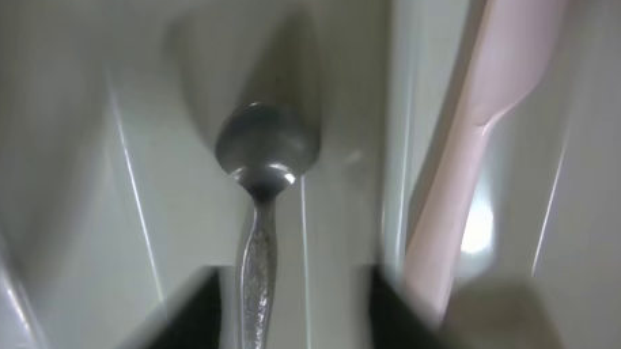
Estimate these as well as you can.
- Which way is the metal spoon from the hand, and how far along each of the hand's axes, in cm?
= left: 1, up: 2, forward: 4
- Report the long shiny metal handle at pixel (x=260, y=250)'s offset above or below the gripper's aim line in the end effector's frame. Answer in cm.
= down: 3
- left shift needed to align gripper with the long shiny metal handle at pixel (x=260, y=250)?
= Yes.
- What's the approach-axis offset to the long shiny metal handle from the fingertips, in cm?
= 4
